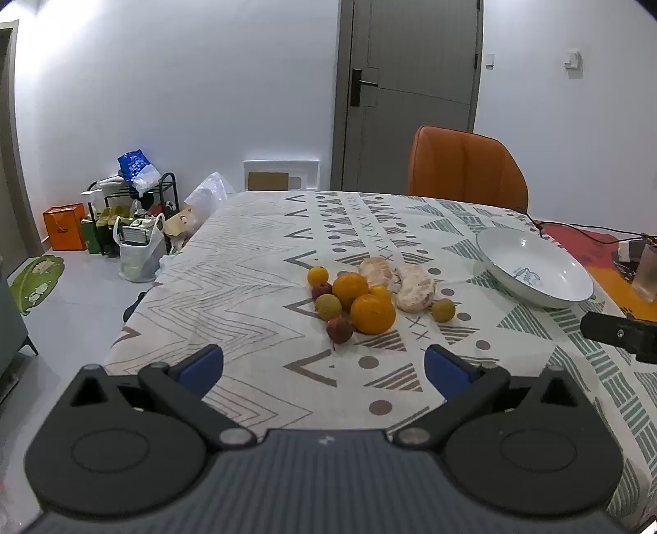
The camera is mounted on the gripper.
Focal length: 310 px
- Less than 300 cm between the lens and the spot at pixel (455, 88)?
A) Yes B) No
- A) Yes
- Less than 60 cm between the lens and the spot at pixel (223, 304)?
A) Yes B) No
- A) Yes
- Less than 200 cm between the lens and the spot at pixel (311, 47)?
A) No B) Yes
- B) Yes
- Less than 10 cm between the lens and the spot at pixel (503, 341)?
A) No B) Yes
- A) No
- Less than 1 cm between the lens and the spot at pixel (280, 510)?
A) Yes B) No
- B) No
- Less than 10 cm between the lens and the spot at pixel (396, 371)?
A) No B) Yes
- A) No
